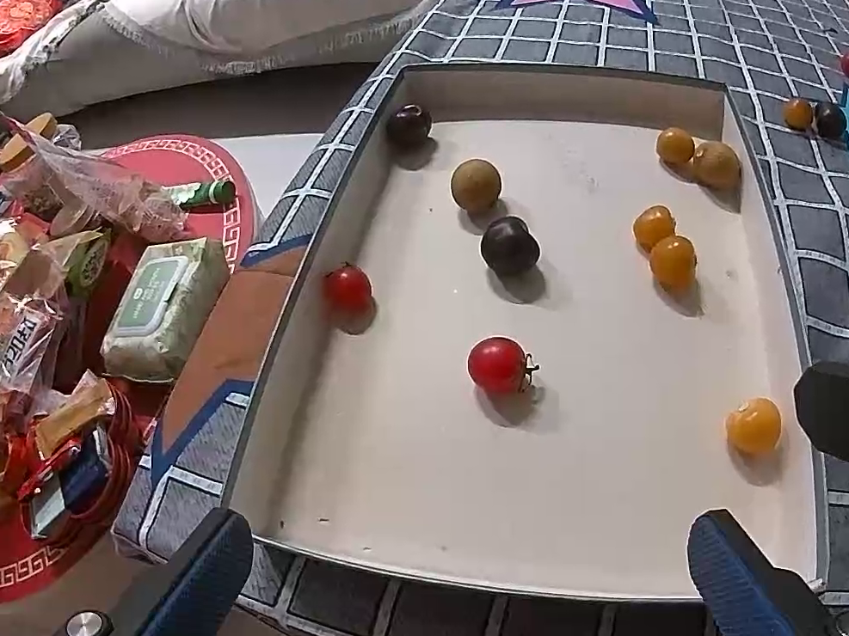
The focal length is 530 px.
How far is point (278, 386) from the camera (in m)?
0.20
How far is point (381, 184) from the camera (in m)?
0.29
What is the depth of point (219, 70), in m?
1.19
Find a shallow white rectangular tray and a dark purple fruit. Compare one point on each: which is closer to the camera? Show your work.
Shallow white rectangular tray: pixel (376, 457), depth: about 20.8 cm
Dark purple fruit: pixel (509, 247), depth: about 23.0 cm
Comparison: 20.8 < 23.0
Answer: shallow white rectangular tray
